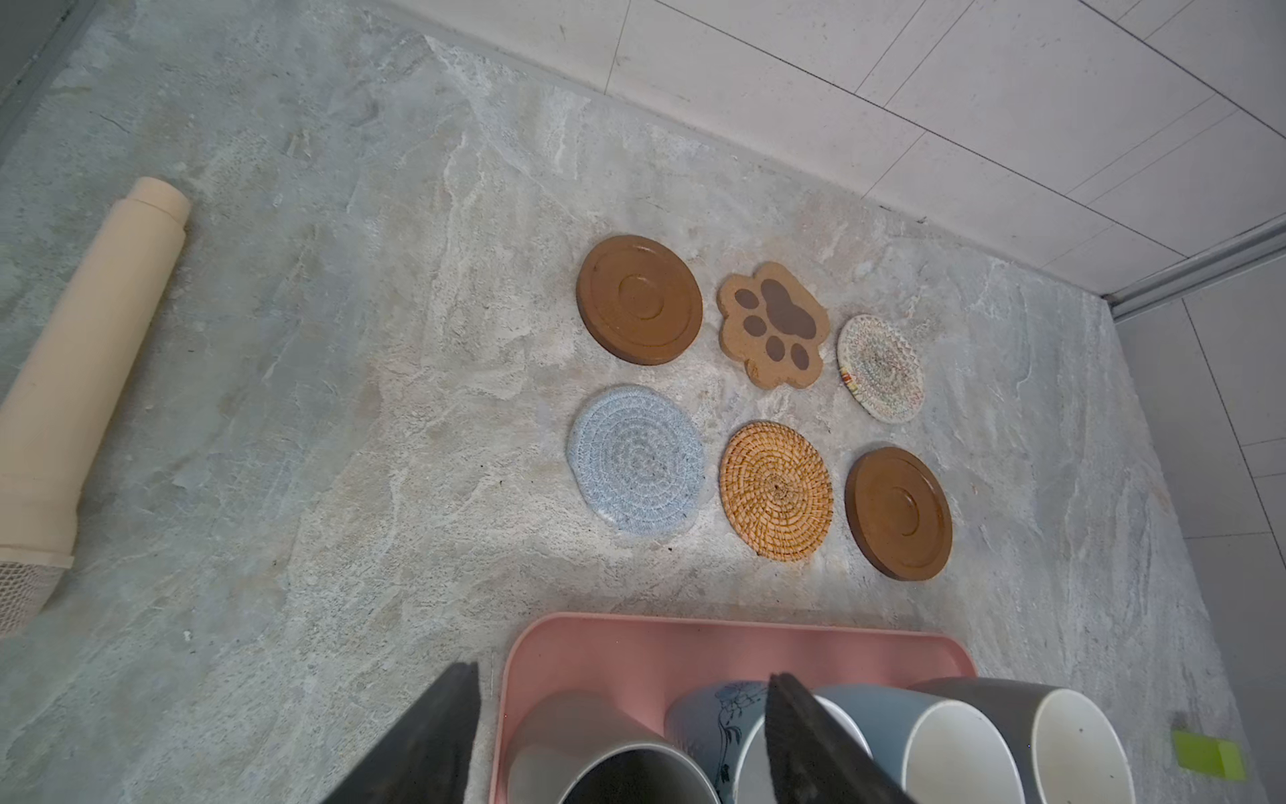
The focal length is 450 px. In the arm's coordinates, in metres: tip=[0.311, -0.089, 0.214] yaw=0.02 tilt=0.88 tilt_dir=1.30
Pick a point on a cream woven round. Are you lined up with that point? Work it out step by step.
Cream woven round: pixel (774, 478)
Going straight down, the gripper lands at: (508, 639)
Error right in the image ≈ 0.205 m
Error up in the image ≈ 0.108 m
Image right, in the arm's axes = (cos(yaw), sin(yaw)) = (cos(0.02), sin(0.02)) = (1.000, 0.020)
Image up, in the arm's axes = (-sin(yaw), cos(yaw)) = (-0.020, 1.000)
Move = error right · image right + error up · image up = 0.205 · (1.000, 0.020) + 0.108 · (-0.020, 1.000) = (0.203, 0.112) m
New position = tip + move = (0.311, -0.089) + (0.203, 0.112) = (0.514, 0.023) m
Distance to move = √(0.203² + 0.112²) = 0.232 m
Lined up (within 0.02 m)? 0.232 ≥ 0.02, so no
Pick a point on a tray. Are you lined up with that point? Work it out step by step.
Tray: pixel (640, 660)
Going straight down, the gripper lands at: (508, 639)
Error right in the image ≈ 0.086 m
Error up in the image ≈ -0.014 m
Image right, in the arm's axes = (cos(yaw), sin(yaw)) = (cos(0.02), sin(0.02)) = (1.000, 0.020)
Image up, in the arm's axes = (-sin(yaw), cos(yaw)) = (-0.020, 1.000)
Move = error right · image right + error up · image up = 0.086 · (1.000, 0.020) + (-0.014) · (-0.020, 1.000) = (0.086, -0.012) m
New position = tip + move = (0.311, -0.089) + (0.086, -0.012) = (0.397, -0.101) m
Distance to move = √(0.086² + (-0.012)²) = 0.087 m
Lined up (within 0.02 m)? 0.087 ≥ 0.02, so no
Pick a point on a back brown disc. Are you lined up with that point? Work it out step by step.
Back brown disc: pixel (636, 286)
Going straight down, the gripper lands at: (508, 639)
Error right in the image ≈ 0.084 m
Error up in the image ≈ 0.253 m
Image right, in the arm's axes = (cos(yaw), sin(yaw)) = (cos(0.02), sin(0.02)) = (1.000, 0.020)
Image up, in the arm's axes = (-sin(yaw), cos(yaw)) = (-0.020, 1.000)
Move = error right · image right + error up · image up = 0.084 · (1.000, 0.020) + 0.253 · (-0.020, 1.000) = (0.079, 0.255) m
New position = tip + move = (0.311, -0.089) + (0.079, 0.255) = (0.390, 0.166) m
Distance to move = √(0.079² + 0.255²) = 0.267 m
Lined up (within 0.02 m)? 0.267 ≥ 0.02, so no
